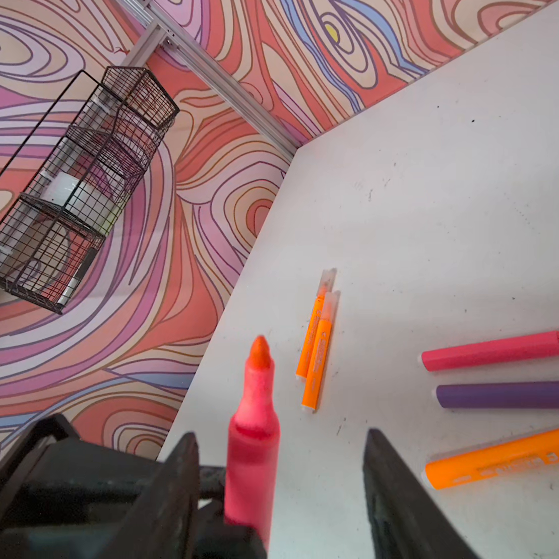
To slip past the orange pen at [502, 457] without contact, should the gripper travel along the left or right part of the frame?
Left
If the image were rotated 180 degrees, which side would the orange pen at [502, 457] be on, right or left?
Left
